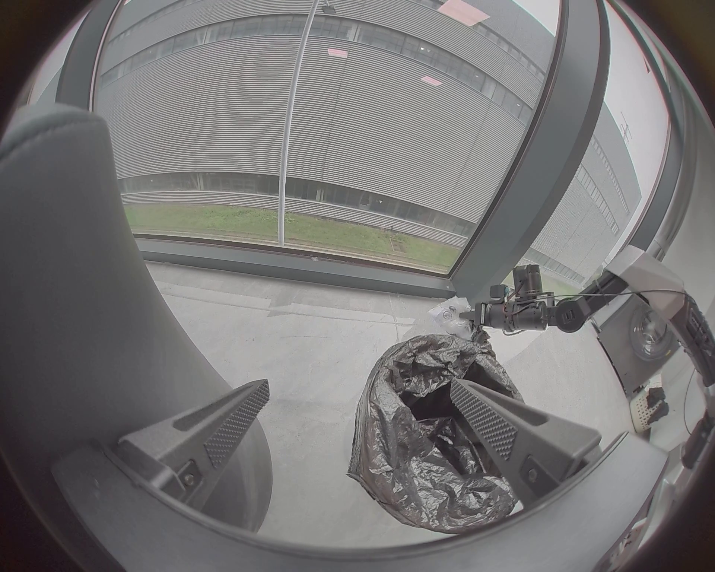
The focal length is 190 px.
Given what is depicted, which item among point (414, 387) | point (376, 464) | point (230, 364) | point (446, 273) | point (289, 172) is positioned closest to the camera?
point (376, 464)

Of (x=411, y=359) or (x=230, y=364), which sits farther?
(x=230, y=364)

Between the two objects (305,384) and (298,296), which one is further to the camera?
(298,296)

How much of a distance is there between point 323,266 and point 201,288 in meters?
0.361

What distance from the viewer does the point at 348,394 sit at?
1.241ft

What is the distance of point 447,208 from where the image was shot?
1.773 ft

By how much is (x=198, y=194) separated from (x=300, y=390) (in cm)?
60.2

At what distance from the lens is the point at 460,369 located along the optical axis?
8.58 inches

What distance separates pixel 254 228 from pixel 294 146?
0.874 feet

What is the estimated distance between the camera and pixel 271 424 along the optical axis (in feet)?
0.969

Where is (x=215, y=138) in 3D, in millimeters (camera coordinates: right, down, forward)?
(-367, -383, 347)

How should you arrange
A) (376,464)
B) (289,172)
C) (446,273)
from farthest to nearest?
(446,273), (289,172), (376,464)

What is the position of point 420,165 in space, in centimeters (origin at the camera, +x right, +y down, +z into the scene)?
(16.9, -32.8, 45.3)

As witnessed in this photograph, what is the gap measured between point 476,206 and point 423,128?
295 millimetres

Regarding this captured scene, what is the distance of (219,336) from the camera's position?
38.3 cm

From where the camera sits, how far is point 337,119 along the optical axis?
0.367 m

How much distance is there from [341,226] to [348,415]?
1.617 feet

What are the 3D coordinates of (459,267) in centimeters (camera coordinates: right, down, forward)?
(37.2, -7.5, 65.9)

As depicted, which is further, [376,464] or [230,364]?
[230,364]

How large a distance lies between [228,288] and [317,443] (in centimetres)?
44.6

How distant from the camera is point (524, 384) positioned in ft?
1.611

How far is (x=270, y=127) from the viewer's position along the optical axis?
36.1 centimetres

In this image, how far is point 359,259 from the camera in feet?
2.050
